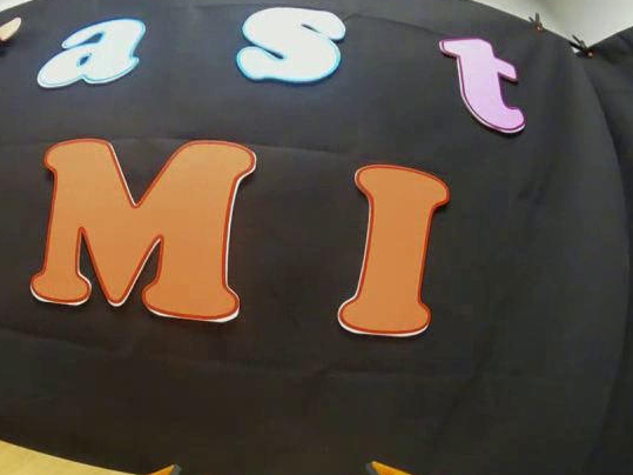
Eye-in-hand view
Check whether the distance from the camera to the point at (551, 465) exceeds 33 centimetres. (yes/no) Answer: yes
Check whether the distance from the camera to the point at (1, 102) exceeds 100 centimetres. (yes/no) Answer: no
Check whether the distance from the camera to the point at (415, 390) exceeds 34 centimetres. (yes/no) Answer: yes
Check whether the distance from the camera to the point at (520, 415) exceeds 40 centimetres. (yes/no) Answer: yes
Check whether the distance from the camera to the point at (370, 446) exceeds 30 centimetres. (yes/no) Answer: yes
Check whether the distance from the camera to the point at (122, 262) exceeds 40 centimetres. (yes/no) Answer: yes
